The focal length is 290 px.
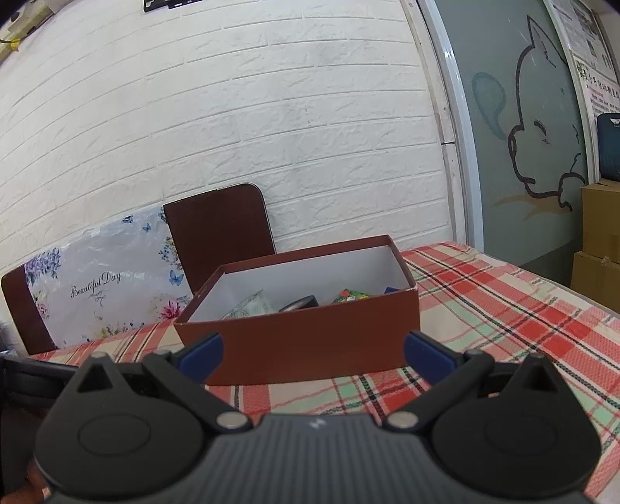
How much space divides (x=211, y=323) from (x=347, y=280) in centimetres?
23.0

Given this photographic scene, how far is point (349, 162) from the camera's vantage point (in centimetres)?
60.2

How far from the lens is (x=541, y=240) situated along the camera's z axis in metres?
0.78

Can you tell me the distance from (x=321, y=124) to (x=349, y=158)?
9.8 cm

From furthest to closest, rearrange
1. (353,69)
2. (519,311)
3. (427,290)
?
1. (353,69)
2. (427,290)
3. (519,311)

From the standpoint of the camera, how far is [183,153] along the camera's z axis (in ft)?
1.69

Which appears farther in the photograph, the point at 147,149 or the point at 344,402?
the point at 147,149

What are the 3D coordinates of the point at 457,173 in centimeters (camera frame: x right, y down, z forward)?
(35.9, -24.3, 65.0)

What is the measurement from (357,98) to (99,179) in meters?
0.60

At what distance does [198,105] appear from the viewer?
0.49 m

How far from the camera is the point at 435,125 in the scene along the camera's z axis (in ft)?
2.04

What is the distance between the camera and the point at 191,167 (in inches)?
20.80

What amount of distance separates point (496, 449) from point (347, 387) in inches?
10.70

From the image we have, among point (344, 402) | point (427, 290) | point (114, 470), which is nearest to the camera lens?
point (114, 470)

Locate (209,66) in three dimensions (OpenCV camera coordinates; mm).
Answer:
(-230, -431, 474)

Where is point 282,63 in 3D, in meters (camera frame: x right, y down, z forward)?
(-0.075, -0.443, 0.508)

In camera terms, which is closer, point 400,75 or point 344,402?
point 344,402

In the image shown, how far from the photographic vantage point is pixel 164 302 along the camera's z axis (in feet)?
1.84

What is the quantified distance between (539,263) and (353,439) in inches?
43.16

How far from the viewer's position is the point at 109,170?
47.9cm

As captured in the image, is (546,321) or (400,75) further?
(400,75)

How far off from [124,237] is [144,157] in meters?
0.17

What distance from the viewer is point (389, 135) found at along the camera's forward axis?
0.60 m
